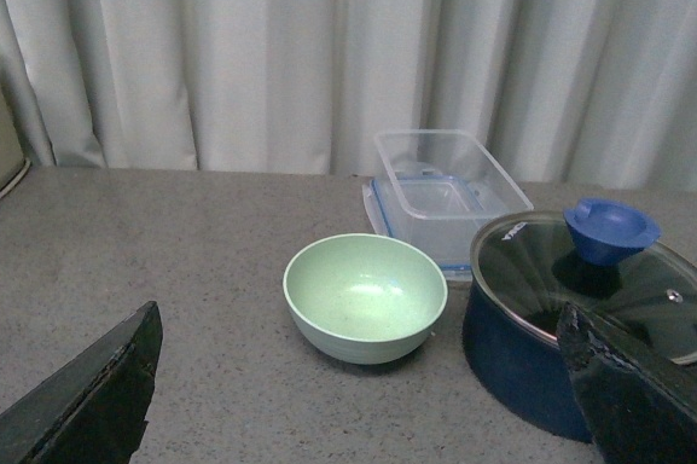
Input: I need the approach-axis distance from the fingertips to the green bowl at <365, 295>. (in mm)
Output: That'd be 272 millimetres.
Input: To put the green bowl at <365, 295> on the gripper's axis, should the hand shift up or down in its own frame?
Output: In the end effector's frame, pointing straight at the green bowl at <365, 295> requires the gripper to move down.
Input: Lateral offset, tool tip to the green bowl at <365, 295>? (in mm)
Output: Roughly 42 millimetres right for the green bowl at <365, 295>.
